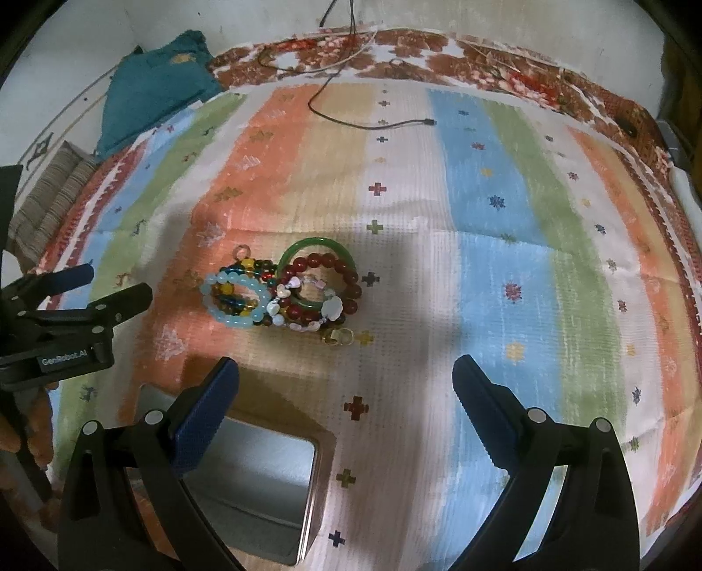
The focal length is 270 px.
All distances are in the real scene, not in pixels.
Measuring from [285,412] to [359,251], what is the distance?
0.16 metres

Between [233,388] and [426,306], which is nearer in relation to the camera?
[233,388]

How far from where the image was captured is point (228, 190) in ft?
1.03

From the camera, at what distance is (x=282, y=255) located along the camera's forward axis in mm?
262

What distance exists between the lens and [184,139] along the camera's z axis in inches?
16.06

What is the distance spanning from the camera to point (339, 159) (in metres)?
0.32

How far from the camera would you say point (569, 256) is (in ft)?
0.78

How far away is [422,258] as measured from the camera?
0.25m

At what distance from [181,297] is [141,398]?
12.8cm

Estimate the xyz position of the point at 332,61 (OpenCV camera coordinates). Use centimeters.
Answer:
(-4.3, -56.4, 49.8)

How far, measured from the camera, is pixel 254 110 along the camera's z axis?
414 mm

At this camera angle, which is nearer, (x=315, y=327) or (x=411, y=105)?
(x=315, y=327)

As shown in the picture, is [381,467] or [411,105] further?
[411,105]

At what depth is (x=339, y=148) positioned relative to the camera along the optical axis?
335mm

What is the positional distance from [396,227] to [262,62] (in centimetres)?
72.0

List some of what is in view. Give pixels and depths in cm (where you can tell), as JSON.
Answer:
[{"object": "dark red bead bracelet", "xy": [325, 268]}, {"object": "striped cloth", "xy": [483, 211], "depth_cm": 26.8}, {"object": "pale blue bead bracelet", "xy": [233, 301]}, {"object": "pale shell-and-pearl strand", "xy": [307, 308]}, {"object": "open metal tin", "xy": [263, 483]}, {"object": "green bangle", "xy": [307, 246]}]

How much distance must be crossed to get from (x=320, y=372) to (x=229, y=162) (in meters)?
0.33

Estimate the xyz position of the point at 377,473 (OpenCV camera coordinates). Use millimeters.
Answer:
(21, 139, 168)
